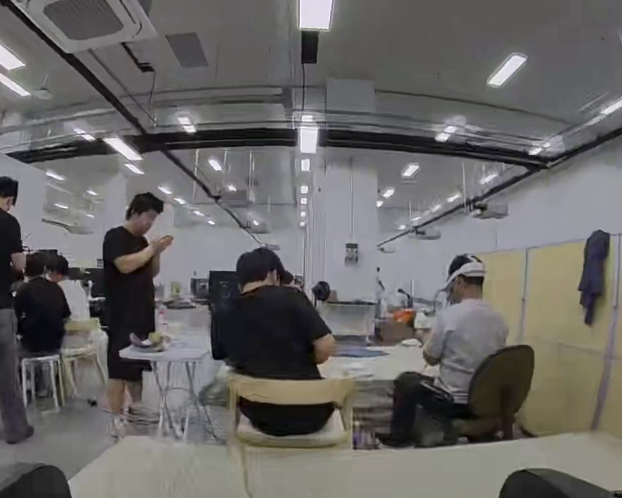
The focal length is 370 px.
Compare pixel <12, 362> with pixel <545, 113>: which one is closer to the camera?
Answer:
pixel <12, 362>
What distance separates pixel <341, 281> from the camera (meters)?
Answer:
6.8
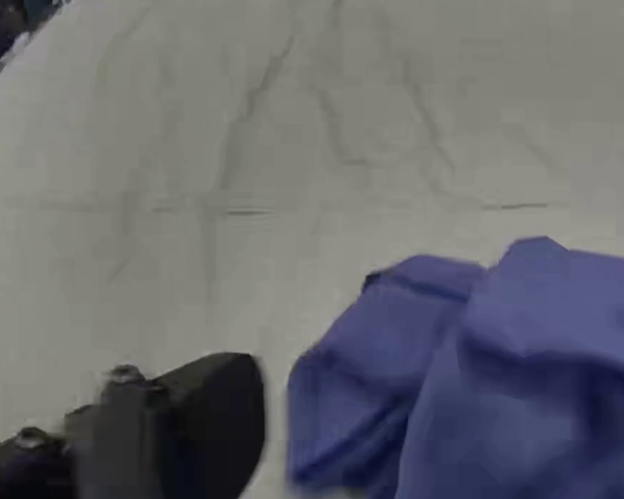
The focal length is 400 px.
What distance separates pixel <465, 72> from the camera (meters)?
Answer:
0.3
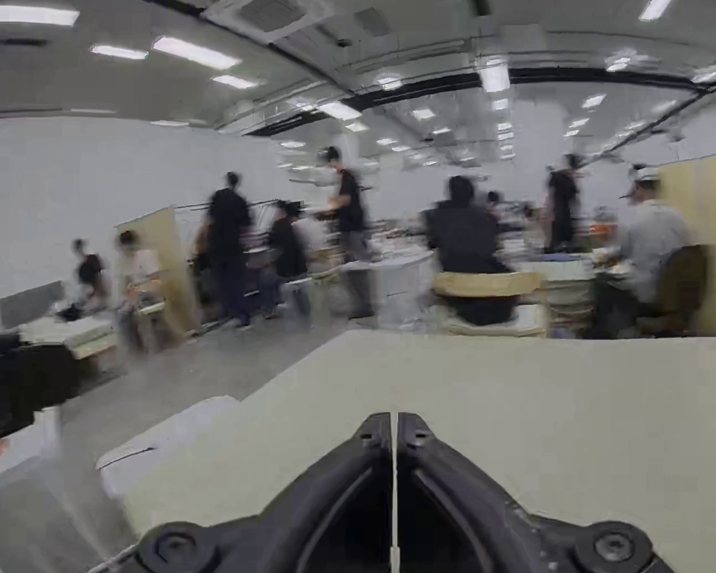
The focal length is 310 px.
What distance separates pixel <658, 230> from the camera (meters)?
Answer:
1.1
